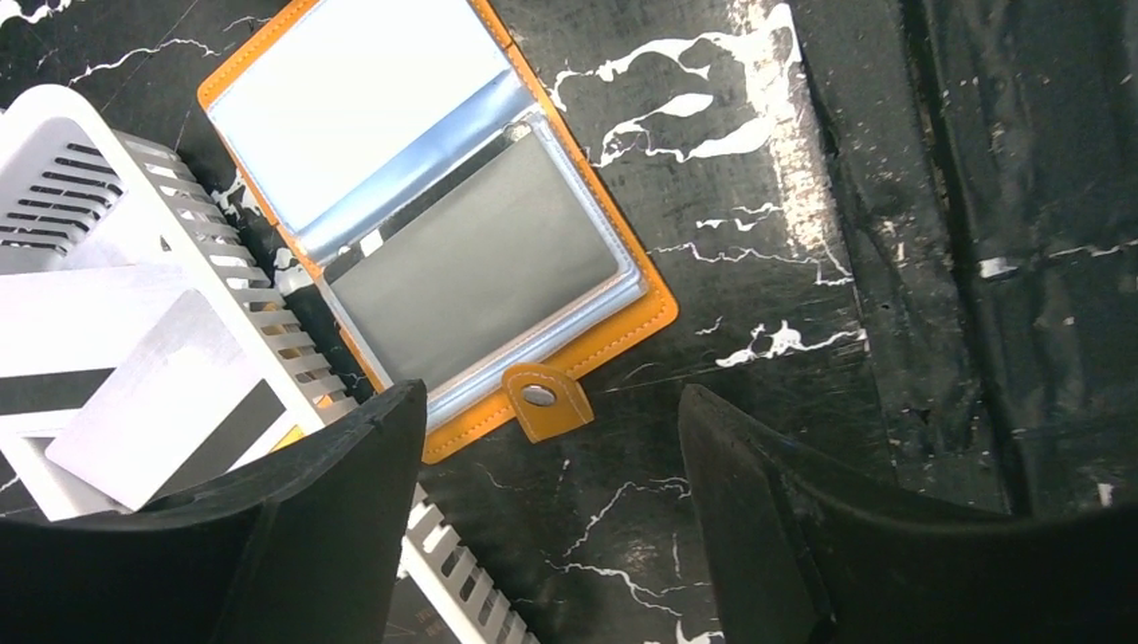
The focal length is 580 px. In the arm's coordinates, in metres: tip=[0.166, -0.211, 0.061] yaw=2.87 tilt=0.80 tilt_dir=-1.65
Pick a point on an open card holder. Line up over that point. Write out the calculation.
Open card holder: pixel (442, 227)
Where the gripper would land: (557, 387)
Gap right in the image ≈ -0.042 m
Gap up in the image ≈ 0.045 m
Image right, in the arm's axes = (cos(yaw), sin(yaw)) = (cos(2.87), sin(2.87)) = (-0.963, 0.268)
Image up, in the arm's axes = (-sin(yaw), cos(yaw)) = (-0.268, -0.963)
Move = gap right × image right + gap up × image up = -0.042 × (-0.963, 0.268) + 0.045 × (-0.268, -0.963) = (0.028, -0.055) m
New position = tip + move = (0.166, -0.211) + (0.028, -0.055) = (0.194, -0.266) m
Distance to move = √(0.028² + (-0.055)²) = 0.062 m
Lined up already (within 0.02 m)? 0.062 ≥ 0.02, so no
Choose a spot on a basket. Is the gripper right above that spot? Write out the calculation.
Basket: pixel (54, 129)
Where the gripper would land: (557, 387)
Gap right in the image ≈ -0.166 m
Gap up in the image ≈ 0.077 m
Image right, in the arm's axes = (cos(yaw), sin(yaw)) = (cos(2.87), sin(2.87)) = (-0.963, 0.268)
Image up, in the arm's axes = (-sin(yaw), cos(yaw)) = (-0.268, -0.963)
Move = gap right × image right + gap up × image up = -0.166 × (-0.963, 0.268) + 0.077 × (-0.268, -0.963) = (0.139, -0.119) m
New position = tip + move = (0.166, -0.211) + (0.139, -0.119) = (0.305, -0.330) m
Distance to move = √(0.139² + (-0.119)²) = 0.183 m
Lined up (within 0.02 m)? 0.183 ≥ 0.02, so no
